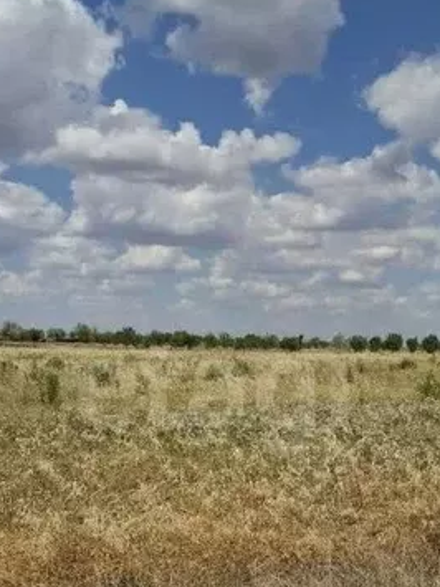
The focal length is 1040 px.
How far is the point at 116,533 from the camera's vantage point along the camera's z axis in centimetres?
1218

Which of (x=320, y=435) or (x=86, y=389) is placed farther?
(x=86, y=389)

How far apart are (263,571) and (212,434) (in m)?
11.7

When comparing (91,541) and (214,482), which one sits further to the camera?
(214,482)

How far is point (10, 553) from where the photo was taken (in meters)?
11.1

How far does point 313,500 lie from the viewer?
49.8 ft

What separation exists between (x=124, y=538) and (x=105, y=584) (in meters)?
1.89

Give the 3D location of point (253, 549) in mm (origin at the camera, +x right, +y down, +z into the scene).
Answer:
(383, 2891, 11532)

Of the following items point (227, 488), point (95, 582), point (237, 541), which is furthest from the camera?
point (227, 488)

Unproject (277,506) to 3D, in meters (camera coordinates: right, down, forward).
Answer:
(0.80, 2.98, 14.32)

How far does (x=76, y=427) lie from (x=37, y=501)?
852 cm

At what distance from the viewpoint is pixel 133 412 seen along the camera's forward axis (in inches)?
1048

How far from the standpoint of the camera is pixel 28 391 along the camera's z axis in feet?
105

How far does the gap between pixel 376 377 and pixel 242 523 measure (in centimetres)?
3258

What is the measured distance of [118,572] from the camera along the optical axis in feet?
34.3

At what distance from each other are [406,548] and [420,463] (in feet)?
24.7

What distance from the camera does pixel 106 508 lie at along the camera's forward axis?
1406 centimetres

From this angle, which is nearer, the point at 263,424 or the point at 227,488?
the point at 227,488

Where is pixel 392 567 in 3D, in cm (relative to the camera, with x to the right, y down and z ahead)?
(173, 274, 1020)

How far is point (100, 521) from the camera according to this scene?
1301cm

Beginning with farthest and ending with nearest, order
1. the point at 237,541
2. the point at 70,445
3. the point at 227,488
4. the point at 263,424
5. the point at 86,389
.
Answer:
the point at 86,389 > the point at 263,424 > the point at 70,445 > the point at 227,488 > the point at 237,541

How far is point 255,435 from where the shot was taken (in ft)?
72.9

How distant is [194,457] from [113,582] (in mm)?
8802
